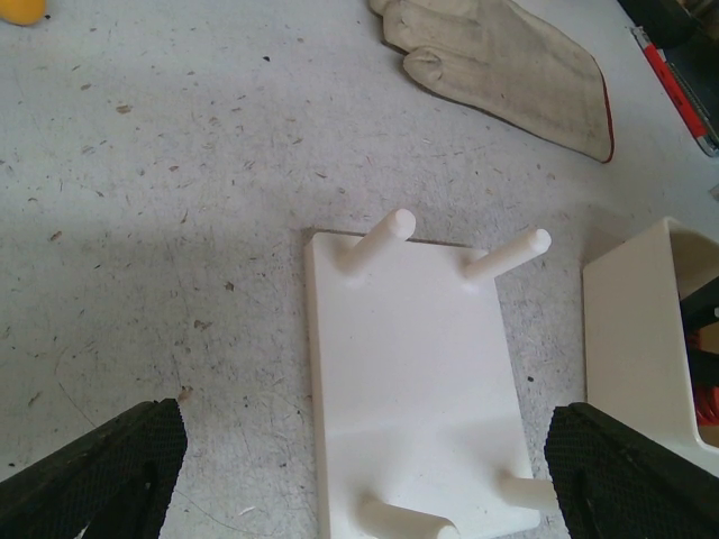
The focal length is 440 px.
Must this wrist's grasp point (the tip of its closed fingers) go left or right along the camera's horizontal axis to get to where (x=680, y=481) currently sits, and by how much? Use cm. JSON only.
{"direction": "right", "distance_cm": 4.4}

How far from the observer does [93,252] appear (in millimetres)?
196

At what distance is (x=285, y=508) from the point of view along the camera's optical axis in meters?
0.195

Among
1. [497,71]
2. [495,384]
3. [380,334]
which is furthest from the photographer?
[497,71]

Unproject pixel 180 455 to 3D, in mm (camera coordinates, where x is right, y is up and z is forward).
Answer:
(-41, -39, 95)

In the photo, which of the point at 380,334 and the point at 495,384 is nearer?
the point at 380,334

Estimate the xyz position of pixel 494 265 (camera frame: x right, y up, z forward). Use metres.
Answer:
(0.071, 0.005, 0.243)

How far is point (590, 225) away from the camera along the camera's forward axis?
365mm

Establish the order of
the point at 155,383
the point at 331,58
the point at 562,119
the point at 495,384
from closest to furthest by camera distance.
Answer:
the point at 155,383
the point at 495,384
the point at 331,58
the point at 562,119

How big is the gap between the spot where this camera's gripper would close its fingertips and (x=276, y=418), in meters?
0.124

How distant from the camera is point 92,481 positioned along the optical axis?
0.212ft

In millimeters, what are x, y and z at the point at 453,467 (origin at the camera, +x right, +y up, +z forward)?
(45, -99, 224)

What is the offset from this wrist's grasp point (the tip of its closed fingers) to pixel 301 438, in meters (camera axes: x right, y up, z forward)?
(-0.032, -0.044, 0.113)

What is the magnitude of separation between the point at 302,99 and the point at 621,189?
309 millimetres

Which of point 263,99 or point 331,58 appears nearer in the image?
point 263,99

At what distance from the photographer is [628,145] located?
43.7 cm

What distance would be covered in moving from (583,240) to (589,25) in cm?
29.8

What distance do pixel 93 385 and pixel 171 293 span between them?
50 millimetres

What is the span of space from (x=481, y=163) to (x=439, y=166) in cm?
4.1

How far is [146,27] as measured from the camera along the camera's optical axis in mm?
246

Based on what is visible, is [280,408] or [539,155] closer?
[280,408]

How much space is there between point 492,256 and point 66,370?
21.0 centimetres

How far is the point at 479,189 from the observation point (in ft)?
1.052

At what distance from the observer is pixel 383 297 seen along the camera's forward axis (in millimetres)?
240

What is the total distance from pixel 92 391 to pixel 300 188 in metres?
0.145

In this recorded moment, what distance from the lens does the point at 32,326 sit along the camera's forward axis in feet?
0.581

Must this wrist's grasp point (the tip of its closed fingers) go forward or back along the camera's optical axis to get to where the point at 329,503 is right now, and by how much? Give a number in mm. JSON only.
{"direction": "forward", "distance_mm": 95}
